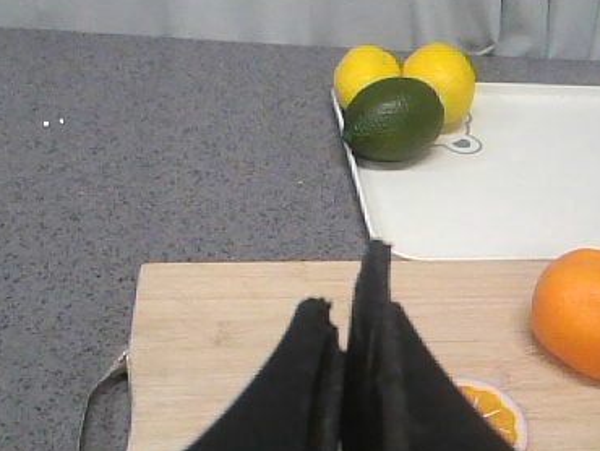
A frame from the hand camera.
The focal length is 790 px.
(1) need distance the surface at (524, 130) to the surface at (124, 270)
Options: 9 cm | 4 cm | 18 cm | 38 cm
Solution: 38 cm
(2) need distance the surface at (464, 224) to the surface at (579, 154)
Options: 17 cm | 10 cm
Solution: 17 cm
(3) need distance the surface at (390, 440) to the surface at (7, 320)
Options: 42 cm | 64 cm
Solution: 42 cm
